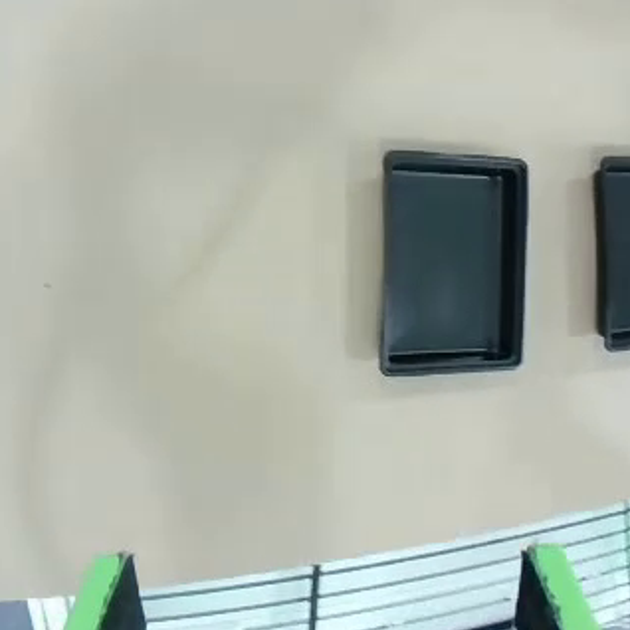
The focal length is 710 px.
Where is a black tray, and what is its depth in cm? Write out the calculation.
Position in the image: (454, 207)
Edges: (451, 370), (456, 156)
Size in pixels = sqrt((456 - 451)^2 + (370 - 156)^2) = 214 px
True size ≈ 18.8 cm
Depth = focal length * true size / size in pixels = 710 * 18.8 / 214 = 62.4 cm
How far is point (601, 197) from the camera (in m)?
0.64
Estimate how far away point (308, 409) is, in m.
0.62
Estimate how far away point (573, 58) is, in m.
0.64
